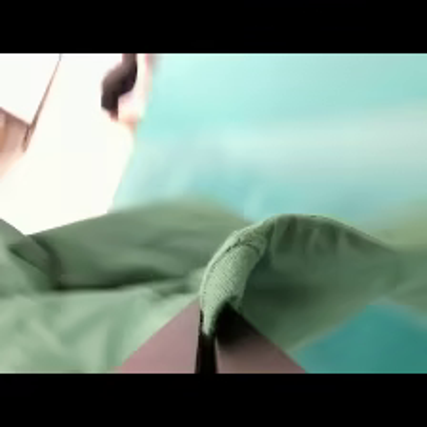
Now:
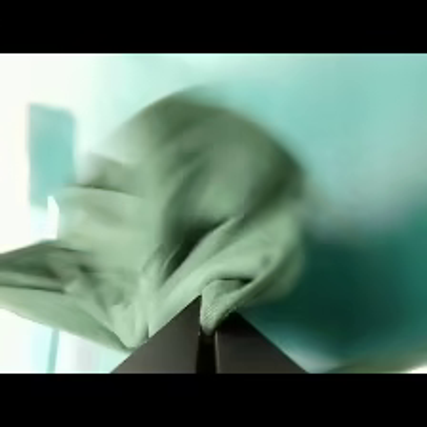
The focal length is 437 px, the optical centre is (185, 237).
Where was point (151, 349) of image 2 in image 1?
on the gripper
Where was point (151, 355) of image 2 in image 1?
on the gripper
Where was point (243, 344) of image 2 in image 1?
on the gripper
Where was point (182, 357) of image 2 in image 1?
on the gripper
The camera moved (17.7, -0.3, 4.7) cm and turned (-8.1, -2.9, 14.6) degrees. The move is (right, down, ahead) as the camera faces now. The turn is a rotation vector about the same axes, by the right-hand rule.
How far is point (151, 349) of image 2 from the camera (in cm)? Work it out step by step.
Same point in image 1: it moves with the camera, so can't triangulate
Estimated depth ≈ 14.1 cm
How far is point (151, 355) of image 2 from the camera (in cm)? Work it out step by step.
Same point in image 1: it moves with the camera, so can't triangulate
Estimated depth ≈ 13.7 cm
